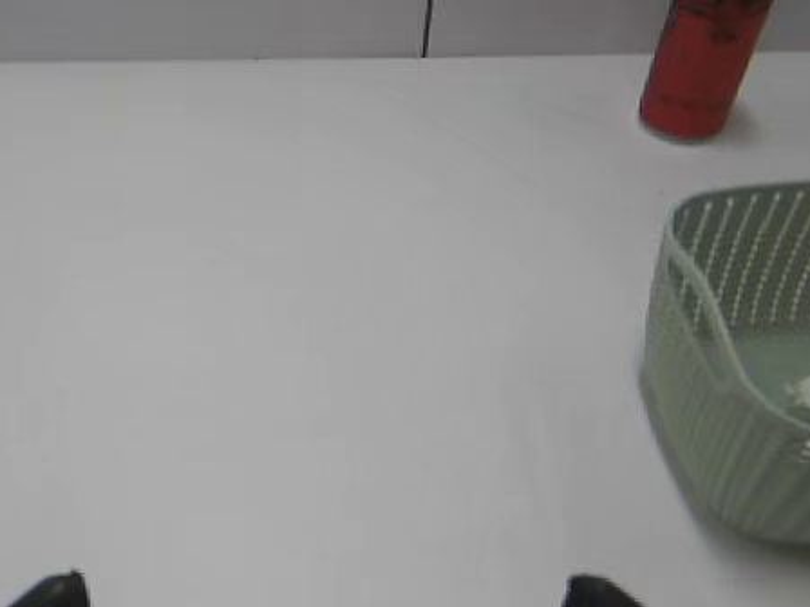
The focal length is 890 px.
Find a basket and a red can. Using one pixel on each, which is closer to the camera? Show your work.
Basket: at (765, 289), depth ≈ 48.5 cm
Red can: at (709, 37), depth ≈ 57.7 cm
Depths: 48.5 < 57.7
Answer: basket
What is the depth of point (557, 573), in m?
0.391
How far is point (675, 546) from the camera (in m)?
0.402
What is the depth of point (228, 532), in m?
0.403
